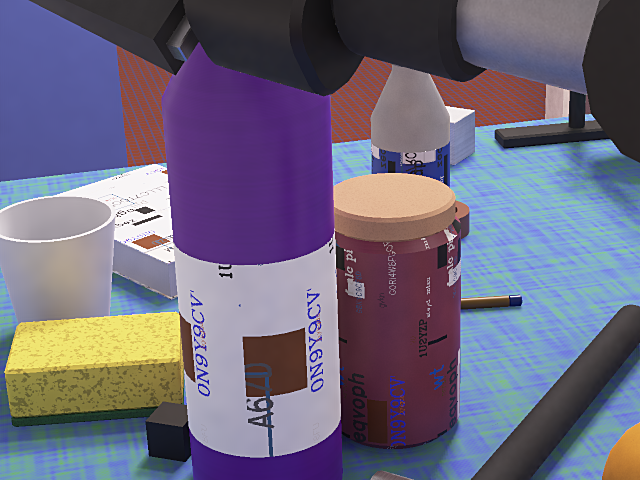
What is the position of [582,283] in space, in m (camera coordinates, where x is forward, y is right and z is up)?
(1.014, 0.200, -0.033)

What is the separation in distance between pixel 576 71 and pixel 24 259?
1.885 feet

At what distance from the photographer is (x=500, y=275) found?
1033 mm

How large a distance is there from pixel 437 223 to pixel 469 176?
48.9cm

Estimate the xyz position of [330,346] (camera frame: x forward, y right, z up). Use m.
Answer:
(0.730, 0.006, -0.058)

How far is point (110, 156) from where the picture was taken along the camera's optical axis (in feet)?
10.907

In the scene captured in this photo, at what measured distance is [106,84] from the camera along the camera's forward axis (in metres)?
3.254

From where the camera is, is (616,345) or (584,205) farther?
(584,205)

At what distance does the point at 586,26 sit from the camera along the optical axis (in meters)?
0.396

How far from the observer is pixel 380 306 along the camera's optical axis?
2.504 ft

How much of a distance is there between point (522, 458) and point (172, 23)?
1.272 feet

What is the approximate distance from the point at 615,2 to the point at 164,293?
68.8 centimetres

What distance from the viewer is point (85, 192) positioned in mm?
1148

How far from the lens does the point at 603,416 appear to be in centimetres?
83.3

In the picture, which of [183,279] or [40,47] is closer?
[183,279]

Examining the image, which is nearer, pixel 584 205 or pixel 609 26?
pixel 609 26

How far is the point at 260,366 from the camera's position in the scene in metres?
0.707
